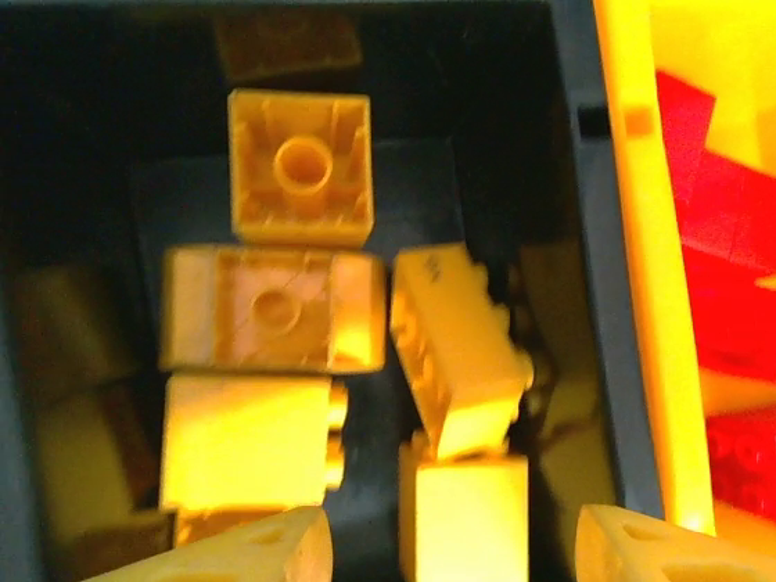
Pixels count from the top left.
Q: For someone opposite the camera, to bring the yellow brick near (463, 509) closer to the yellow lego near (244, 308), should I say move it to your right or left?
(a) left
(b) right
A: (b) right
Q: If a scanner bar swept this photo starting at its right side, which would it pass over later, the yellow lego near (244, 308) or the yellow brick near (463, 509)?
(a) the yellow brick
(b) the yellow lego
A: (b) the yellow lego
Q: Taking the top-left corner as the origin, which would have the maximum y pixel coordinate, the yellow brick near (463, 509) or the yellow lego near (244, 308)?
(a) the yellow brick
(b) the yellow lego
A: (a) the yellow brick
